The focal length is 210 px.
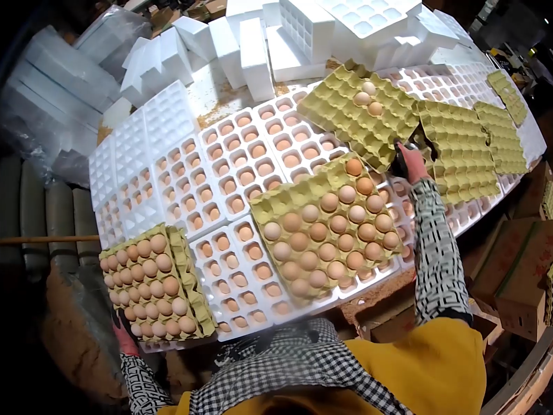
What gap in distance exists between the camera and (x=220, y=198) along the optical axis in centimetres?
54.6

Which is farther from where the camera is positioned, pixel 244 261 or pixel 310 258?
pixel 244 261

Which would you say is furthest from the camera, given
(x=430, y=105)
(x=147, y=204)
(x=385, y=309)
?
(x=385, y=309)

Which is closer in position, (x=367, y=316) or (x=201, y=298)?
(x=201, y=298)

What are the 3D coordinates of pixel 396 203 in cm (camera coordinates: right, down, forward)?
(31.8, -1.3, 50.0)

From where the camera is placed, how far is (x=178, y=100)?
2.029ft

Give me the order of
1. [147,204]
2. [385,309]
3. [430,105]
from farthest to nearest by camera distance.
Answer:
[385,309]
[147,204]
[430,105]

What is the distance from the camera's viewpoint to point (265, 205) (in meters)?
0.52

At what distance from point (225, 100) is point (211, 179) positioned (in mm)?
328

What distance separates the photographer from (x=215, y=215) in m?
0.57

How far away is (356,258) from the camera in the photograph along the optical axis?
0.46m

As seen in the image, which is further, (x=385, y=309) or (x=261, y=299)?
(x=385, y=309)

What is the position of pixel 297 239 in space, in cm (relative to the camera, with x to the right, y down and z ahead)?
(4.8, 7.3, 48.0)

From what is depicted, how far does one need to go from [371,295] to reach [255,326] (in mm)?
976

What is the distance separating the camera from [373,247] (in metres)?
0.45

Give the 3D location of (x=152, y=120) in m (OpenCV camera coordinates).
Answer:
(-0.449, -0.311, 0.619)

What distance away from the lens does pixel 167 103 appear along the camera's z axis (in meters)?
0.62

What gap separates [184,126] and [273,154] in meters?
0.31

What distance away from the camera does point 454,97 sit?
0.51 m

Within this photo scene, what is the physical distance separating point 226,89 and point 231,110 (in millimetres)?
107

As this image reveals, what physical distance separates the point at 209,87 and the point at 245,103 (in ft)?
0.59

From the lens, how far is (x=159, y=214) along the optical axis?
1.898ft

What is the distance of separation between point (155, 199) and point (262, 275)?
39.3 cm
